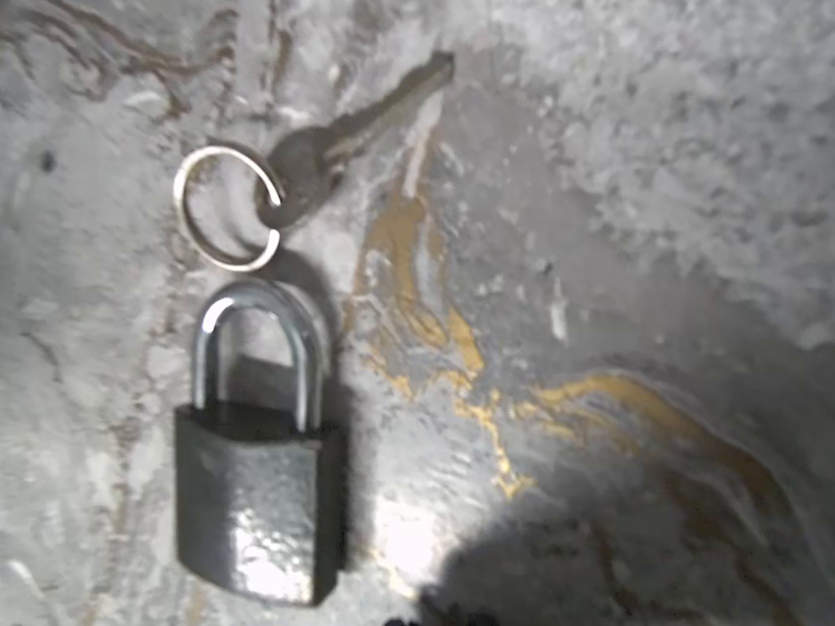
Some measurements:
direct distance the padlock located at 259,463–the key located at 313,156 - 4.9 cm
the padlock located at 259,463 span across - 3.1 cm
the padlock located at 259,463 observed depth - 9.9 cm
the key located at 313,156 range from camera - 10.2 cm
